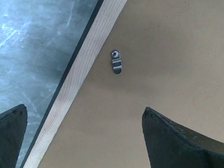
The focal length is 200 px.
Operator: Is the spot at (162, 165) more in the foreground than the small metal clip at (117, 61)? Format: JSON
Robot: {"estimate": true}
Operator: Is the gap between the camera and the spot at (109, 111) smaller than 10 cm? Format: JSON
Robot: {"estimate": false}
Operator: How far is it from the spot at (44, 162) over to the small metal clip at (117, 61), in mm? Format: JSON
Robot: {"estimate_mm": 162}
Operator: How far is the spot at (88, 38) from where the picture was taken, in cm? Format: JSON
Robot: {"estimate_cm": 17.0}
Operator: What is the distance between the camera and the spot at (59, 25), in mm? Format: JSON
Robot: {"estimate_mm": 160}
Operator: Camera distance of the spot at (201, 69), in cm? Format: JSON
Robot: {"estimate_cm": 20.9}
